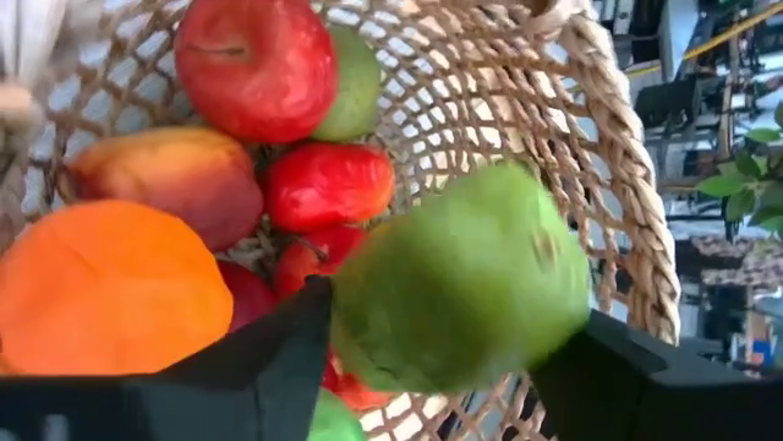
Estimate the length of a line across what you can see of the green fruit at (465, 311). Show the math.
Physical size ≈ 3.8 cm
Opposite edges: (405, 214), (505, 374)
Size in pixels = sqrt((505 - 405)^2 + (374 - 214)^2) = 189 px
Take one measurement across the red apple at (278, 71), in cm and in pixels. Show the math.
Physical size ≈ 7.1 cm
Opposite edges: (178, 71), (337, 71)
Size in pixels = 337 - 178 = 159 px
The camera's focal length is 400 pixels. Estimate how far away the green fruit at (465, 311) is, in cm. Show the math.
Distance = focal length * physical size / size in pixels = 400 * 3.8 / 189 = 8.0 cm
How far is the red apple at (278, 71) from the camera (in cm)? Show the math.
Distance = focal length * physical size / size in pixels = 400 * 7.1 / 159 = 17.9 cm
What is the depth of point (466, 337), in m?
0.078
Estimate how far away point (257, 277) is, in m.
0.215
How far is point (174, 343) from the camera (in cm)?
13.2
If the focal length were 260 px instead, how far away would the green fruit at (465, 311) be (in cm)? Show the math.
Distance = focal length * physical size / size in pixels = 260 * 3.8 / 189 = 5.2 cm
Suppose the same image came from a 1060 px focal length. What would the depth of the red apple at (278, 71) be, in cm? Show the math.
Distance = focal length * physical size / size in pixels = 1060 * 7.1 / 159 = 47.3 cm
